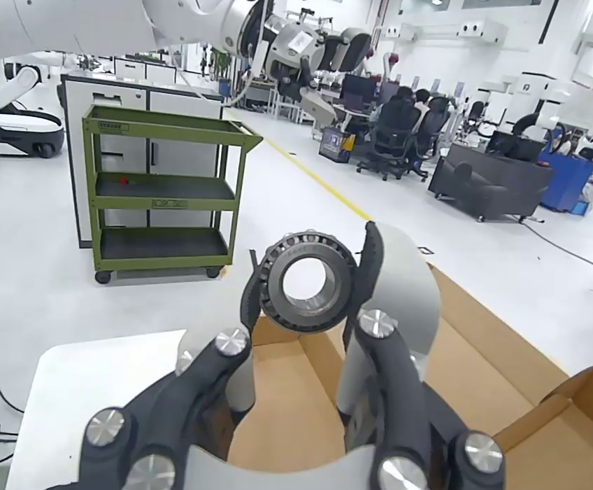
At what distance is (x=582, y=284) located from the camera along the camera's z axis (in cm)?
227.7

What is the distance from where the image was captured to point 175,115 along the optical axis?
149.6 cm

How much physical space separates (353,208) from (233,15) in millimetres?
2453

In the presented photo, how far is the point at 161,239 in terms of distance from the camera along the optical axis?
1.67m

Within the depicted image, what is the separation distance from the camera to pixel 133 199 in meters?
1.37

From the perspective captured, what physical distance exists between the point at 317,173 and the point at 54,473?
324.3 cm

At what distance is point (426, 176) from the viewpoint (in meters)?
3.84

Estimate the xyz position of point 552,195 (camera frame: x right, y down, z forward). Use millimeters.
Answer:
(2709, -526, 3455)

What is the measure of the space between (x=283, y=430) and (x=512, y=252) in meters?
2.67

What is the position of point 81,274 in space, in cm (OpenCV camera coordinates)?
(-100.8, 13.8, 152.6)

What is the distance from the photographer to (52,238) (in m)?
1.73

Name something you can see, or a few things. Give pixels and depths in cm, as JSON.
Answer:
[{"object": "bearing", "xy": [310, 319], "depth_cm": 11.8}]

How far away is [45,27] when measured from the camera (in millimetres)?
346

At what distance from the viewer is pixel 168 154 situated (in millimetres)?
1606

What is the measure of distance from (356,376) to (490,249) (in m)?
2.83

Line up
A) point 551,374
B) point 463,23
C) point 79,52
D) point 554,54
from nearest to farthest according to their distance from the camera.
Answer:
1. point 79,52
2. point 551,374
3. point 554,54
4. point 463,23

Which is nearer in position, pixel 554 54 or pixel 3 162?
pixel 3 162

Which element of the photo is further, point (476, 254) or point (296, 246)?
point (476, 254)
